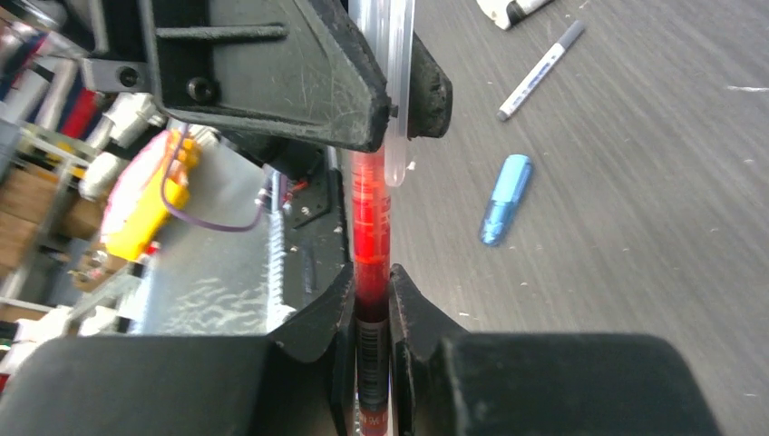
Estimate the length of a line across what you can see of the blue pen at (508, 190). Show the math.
Actual span ≈ 8.9 cm
Edge pixels: (487, 245), (522, 155)
Apparent span = sqrt((522 - 487)^2 + (245 - 155)^2) = 97 px
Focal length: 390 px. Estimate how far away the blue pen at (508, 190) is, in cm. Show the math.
Depth = focal length * actual span / apparent span = 390 * 8.9 / 97 = 35.8 cm
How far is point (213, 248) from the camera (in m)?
0.65
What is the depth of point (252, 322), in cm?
50.5
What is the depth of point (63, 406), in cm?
3.0
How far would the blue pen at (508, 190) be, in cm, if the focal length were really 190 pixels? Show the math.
Depth = focal length * actual span / apparent span = 190 * 8.9 / 97 = 17.4 cm
